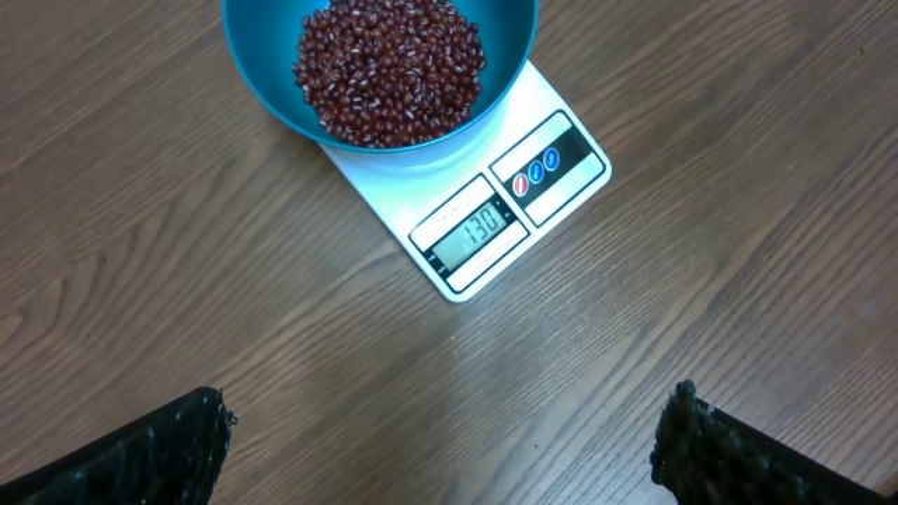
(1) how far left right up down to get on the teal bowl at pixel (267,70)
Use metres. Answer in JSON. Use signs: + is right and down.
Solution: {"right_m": -0.106, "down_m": -0.052}
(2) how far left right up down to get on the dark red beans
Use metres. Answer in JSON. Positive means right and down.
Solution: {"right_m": -0.037, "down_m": -0.052}
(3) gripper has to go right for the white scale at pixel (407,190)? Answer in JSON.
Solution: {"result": false}
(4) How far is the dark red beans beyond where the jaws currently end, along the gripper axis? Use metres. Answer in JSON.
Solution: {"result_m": 0.231}
